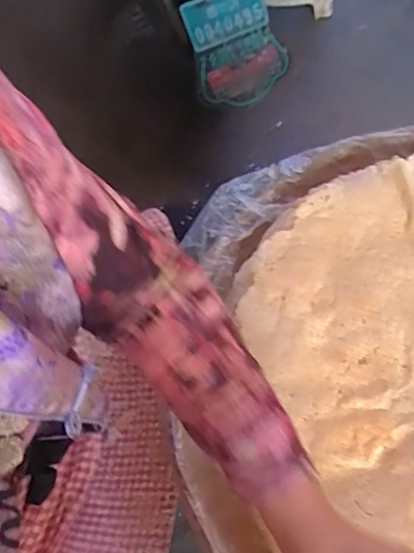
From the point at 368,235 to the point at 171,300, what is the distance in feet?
1.10

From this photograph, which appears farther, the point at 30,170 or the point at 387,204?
the point at 387,204

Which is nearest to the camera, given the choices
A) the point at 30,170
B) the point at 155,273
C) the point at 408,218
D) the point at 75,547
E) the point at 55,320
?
the point at 30,170

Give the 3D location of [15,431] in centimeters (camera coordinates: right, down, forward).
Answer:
(-10.5, 8.6, 29.6)

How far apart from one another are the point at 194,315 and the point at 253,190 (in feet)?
1.15

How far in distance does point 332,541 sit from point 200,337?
16.1 centimetres

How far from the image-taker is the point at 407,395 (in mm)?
548

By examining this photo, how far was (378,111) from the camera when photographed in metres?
1.53

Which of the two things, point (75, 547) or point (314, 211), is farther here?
point (314, 211)

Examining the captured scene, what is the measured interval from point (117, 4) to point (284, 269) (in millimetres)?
1373

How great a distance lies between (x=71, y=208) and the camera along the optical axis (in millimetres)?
323

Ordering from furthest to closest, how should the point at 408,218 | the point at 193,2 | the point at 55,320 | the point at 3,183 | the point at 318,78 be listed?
the point at 318,78
the point at 193,2
the point at 408,218
the point at 55,320
the point at 3,183

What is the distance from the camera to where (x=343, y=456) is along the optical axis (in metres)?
0.51

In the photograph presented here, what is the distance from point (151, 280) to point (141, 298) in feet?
0.05

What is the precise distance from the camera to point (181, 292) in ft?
1.30

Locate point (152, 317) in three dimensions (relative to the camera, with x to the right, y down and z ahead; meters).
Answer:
(-0.039, 0.030, 0.388)

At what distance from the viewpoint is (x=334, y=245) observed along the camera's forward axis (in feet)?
2.07

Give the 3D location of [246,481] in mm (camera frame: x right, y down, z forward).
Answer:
(26, 138, 349)

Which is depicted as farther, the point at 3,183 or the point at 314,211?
the point at 314,211

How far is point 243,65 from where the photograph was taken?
1282 mm

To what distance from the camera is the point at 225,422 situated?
36.5 cm

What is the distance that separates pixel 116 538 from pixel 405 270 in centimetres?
44.3

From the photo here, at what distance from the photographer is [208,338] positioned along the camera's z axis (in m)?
0.38
